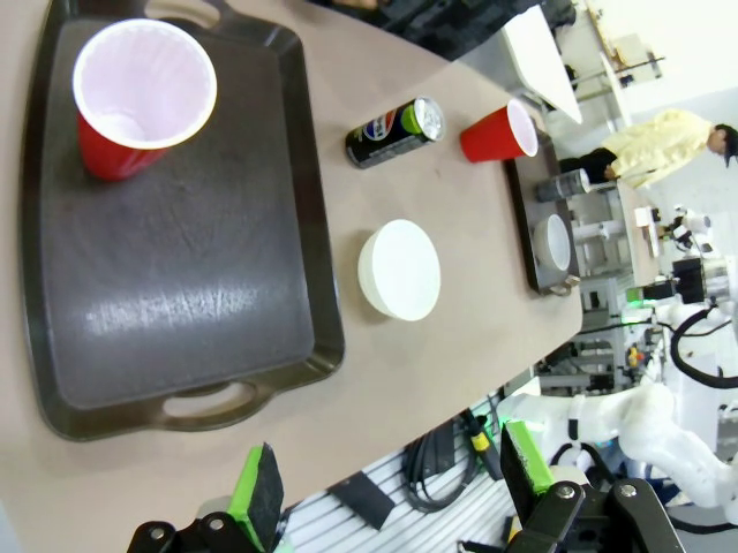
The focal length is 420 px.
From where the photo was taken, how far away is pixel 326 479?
40.3 centimetres

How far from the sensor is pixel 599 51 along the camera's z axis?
2.979 m

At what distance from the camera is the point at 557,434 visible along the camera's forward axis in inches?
34.31

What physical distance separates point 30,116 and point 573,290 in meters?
1.118

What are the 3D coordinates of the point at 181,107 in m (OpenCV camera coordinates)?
(-0.136, -0.127, 0.265)

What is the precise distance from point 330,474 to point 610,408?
0.703 meters

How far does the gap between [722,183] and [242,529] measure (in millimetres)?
3926

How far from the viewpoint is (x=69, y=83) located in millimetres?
259

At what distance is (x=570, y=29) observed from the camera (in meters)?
3.128

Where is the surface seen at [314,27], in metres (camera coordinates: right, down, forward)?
(-0.070, -0.329, 0.466)

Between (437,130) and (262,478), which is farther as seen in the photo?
(437,130)

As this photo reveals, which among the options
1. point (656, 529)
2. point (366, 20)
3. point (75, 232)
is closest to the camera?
point (656, 529)

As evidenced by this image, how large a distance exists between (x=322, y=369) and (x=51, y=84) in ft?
1.192

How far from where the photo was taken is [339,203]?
464 millimetres

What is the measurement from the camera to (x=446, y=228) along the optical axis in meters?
0.607

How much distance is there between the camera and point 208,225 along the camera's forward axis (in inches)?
13.65

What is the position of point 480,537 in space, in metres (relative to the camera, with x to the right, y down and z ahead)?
(0.260, 0.595, 0.829)

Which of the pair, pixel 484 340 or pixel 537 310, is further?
pixel 537 310

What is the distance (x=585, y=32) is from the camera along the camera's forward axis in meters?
3.040

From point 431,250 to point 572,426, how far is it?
2.106 ft

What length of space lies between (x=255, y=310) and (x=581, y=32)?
13.611 ft

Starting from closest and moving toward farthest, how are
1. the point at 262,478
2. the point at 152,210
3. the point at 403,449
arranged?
the point at 262,478 → the point at 152,210 → the point at 403,449

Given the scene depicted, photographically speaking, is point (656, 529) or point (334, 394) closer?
point (656, 529)
